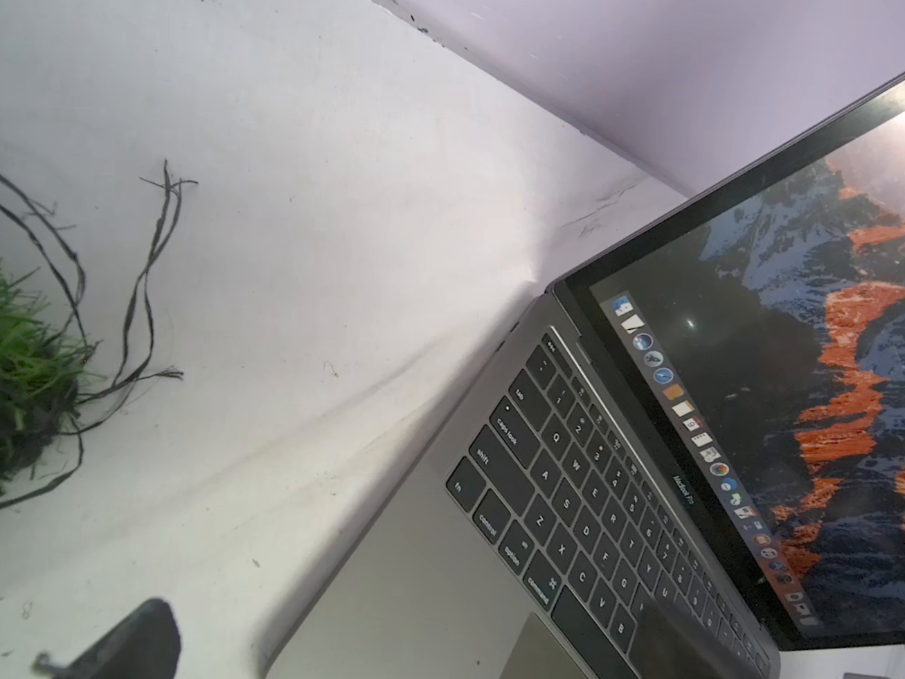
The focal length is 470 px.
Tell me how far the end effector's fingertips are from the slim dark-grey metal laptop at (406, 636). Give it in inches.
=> 3.9
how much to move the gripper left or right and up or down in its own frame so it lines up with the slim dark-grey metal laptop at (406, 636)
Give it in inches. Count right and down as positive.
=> -0.1, 3.2
